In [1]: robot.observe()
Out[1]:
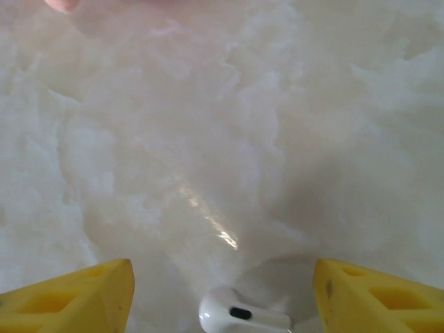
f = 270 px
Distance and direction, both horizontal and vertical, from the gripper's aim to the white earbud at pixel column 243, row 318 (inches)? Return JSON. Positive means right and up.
{"right_in": 0.3, "up_in": -0.5}
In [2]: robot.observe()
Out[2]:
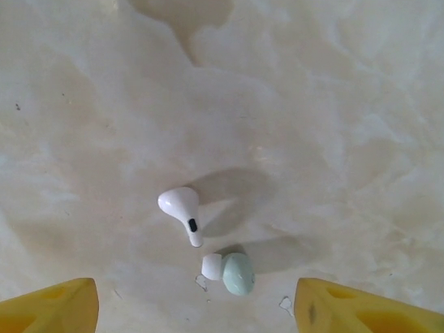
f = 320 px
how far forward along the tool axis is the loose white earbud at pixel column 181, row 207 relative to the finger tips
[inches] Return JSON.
{"answer_in": 1.8}
